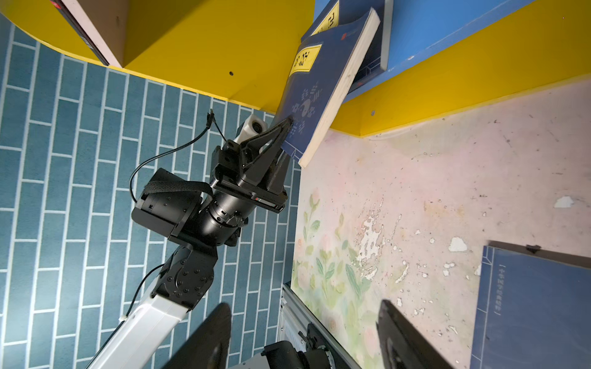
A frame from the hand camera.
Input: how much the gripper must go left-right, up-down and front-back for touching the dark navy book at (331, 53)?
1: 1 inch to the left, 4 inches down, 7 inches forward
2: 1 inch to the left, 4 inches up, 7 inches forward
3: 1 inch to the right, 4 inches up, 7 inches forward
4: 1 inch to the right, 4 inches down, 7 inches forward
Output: 3
